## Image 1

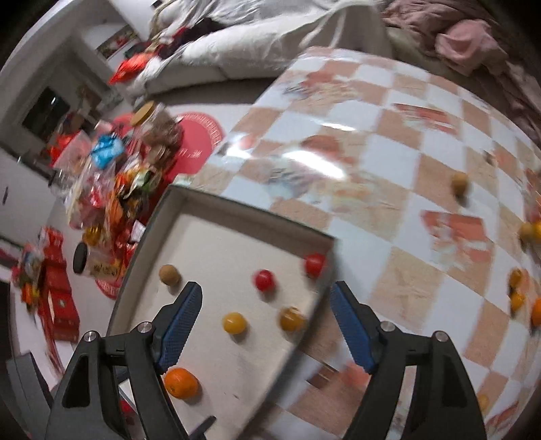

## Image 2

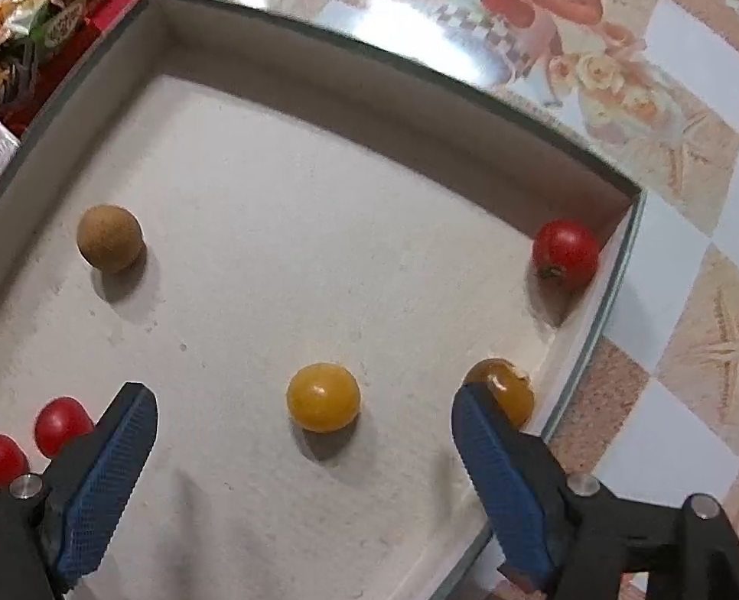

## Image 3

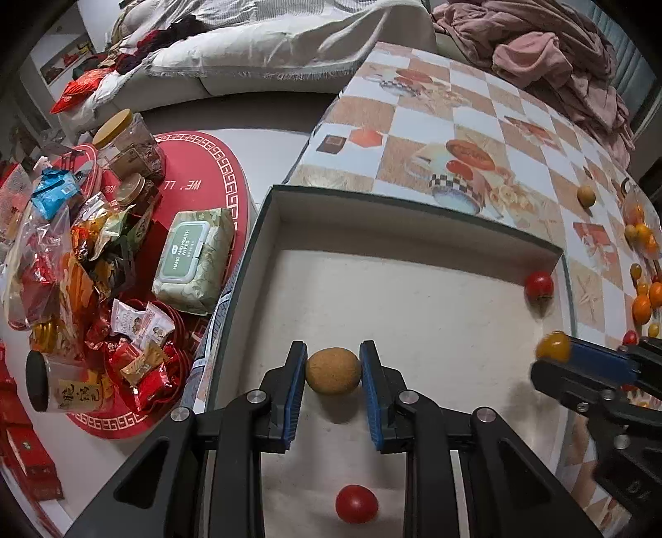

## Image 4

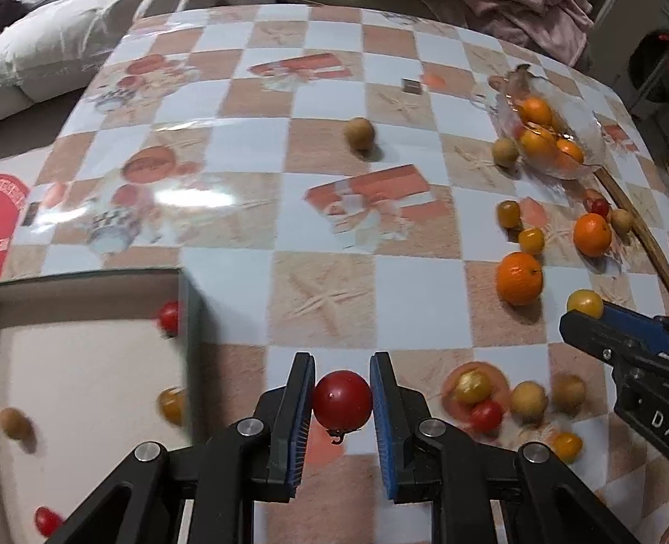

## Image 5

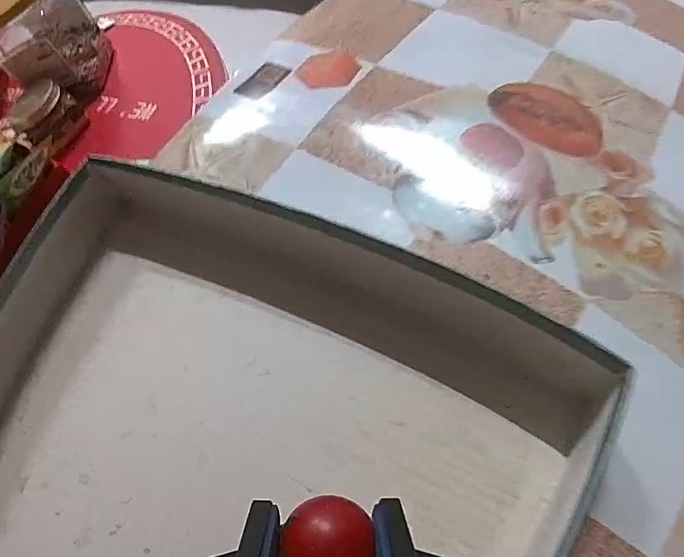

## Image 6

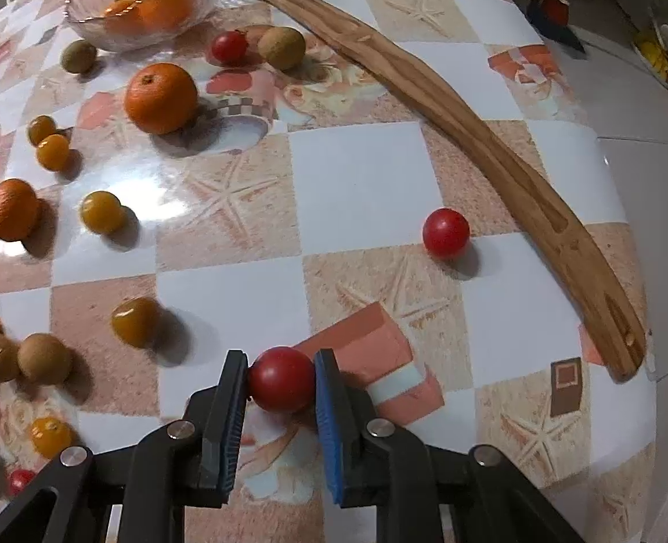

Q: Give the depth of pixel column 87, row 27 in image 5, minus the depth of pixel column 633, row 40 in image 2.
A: 39 cm.
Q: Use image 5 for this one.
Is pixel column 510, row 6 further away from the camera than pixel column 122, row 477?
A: Yes.
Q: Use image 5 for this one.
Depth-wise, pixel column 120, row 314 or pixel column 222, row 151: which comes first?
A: Pixel column 120, row 314.
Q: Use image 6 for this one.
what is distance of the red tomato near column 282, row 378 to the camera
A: ~11 cm.
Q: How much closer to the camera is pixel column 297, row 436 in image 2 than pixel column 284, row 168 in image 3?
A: 75 cm.
